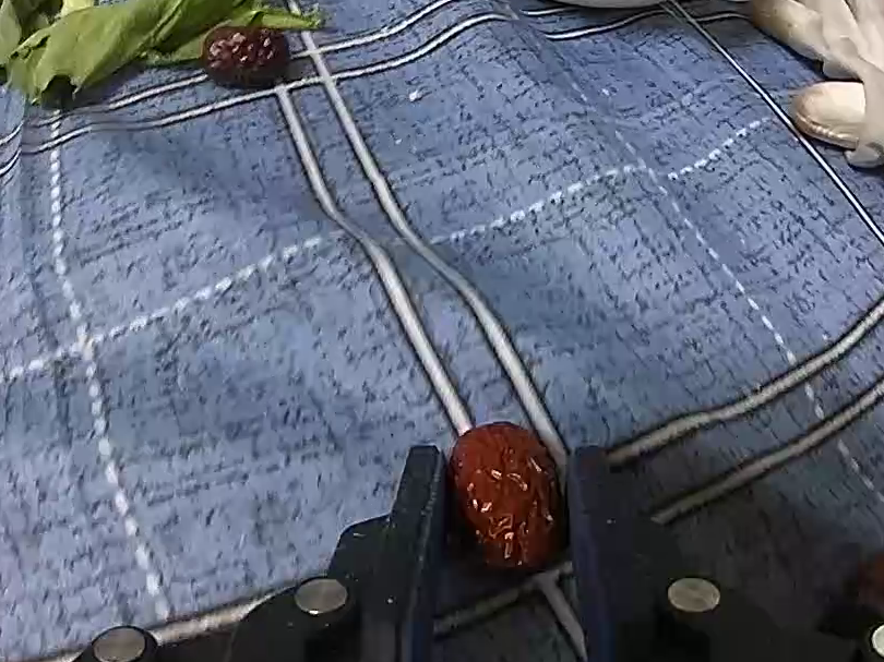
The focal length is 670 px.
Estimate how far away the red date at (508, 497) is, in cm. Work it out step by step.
Physical size ~ 2.8 cm
Opposite edges: (493, 423), (523, 571)
Size in the image = sqrt((523 - 493)**2 + (571 - 423)**2) = 151 px
Distance = focal length * physical size / size in the image = 670 * 2.8 / 151 = 12.4 cm
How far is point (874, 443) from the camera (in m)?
0.149
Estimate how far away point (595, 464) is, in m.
0.112
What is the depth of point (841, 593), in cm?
12.5
